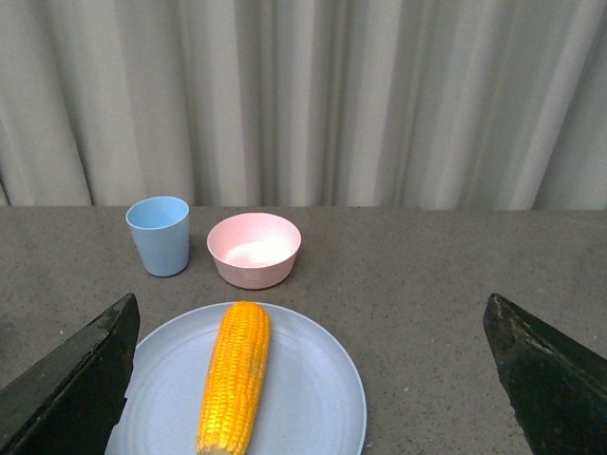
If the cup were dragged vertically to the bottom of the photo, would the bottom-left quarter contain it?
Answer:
Yes
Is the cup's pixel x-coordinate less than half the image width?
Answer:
Yes
